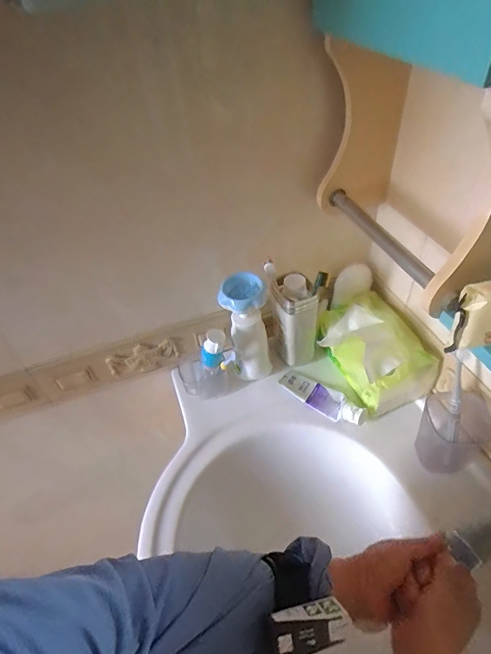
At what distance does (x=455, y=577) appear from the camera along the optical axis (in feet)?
1.274

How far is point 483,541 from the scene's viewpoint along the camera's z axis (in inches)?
15.85

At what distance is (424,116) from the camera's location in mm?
466

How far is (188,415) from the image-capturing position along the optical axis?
0.634 metres

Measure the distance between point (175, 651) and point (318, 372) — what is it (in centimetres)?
45.0

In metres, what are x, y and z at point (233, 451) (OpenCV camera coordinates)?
(-0.018, 0.191, 0.606)

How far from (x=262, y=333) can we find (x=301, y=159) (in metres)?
0.267

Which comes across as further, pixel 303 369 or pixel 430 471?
pixel 303 369

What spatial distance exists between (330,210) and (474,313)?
277 millimetres

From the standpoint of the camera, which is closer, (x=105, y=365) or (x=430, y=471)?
(x=430, y=471)

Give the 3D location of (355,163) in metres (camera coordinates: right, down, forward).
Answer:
(0.144, -0.214, 0.518)

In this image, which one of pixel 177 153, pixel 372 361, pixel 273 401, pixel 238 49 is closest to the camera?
pixel 238 49

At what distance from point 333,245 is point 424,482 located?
0.383 m

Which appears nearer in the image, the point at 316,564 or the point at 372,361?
the point at 316,564

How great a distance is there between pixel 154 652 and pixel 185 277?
47.4 cm

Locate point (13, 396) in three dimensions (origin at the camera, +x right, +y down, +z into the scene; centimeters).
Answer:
(-36.8, 11.2, 63.3)

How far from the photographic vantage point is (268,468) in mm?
612

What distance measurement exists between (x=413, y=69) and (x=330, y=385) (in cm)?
44.6

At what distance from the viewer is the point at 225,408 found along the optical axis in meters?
0.637

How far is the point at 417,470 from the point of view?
57.1cm

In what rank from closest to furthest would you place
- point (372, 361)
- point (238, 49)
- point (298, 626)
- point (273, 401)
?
point (298, 626) < point (238, 49) < point (372, 361) < point (273, 401)

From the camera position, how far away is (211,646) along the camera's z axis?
0.310m

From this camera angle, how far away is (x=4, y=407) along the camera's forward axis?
0.640 metres
